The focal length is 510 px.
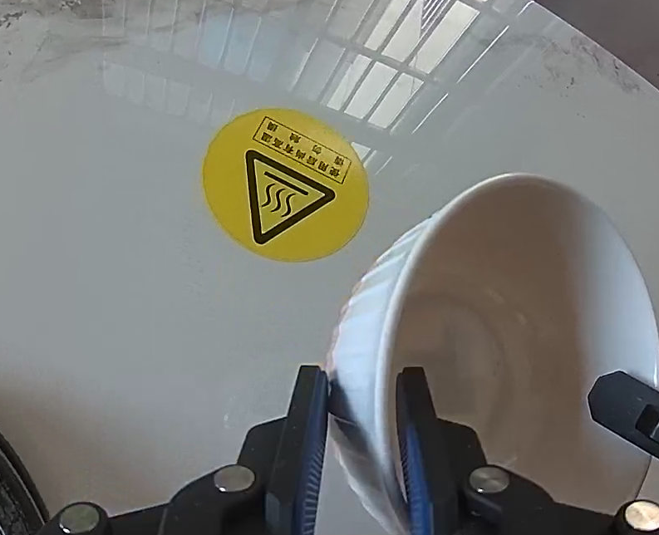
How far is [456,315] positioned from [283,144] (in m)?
0.168

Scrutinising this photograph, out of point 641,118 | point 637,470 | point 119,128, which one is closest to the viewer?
point 637,470

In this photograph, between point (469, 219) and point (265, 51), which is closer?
point (469, 219)

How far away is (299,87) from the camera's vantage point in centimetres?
30.7

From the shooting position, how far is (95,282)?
0.753 ft

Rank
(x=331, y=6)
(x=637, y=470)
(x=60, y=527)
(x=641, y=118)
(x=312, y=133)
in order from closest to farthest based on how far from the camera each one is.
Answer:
(x=60, y=527), (x=637, y=470), (x=312, y=133), (x=331, y=6), (x=641, y=118)

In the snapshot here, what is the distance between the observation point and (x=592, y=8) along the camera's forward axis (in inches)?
37.33

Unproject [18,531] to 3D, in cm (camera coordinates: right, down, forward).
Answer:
(-12.3, 10.4, 15.3)

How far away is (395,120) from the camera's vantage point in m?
0.325

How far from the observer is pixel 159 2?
0.294 metres

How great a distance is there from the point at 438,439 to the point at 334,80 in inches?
10.94

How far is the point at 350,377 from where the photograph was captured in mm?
109

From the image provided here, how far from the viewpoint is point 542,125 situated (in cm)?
38.0

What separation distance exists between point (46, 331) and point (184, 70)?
17.1 centimetres

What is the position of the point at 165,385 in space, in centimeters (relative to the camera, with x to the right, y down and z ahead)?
(-7.7, 5.6, 22.6)

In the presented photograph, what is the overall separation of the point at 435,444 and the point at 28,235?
22.3cm

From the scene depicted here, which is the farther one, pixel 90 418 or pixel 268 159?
pixel 268 159

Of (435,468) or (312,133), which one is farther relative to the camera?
(312,133)

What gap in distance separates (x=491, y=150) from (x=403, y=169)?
8.1 centimetres

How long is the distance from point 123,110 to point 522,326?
23.3 cm

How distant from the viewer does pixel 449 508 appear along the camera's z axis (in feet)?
0.236

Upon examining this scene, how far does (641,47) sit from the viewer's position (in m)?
1.003

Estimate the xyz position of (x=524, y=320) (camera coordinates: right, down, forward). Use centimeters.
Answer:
(6.7, 1.9, 16.6)
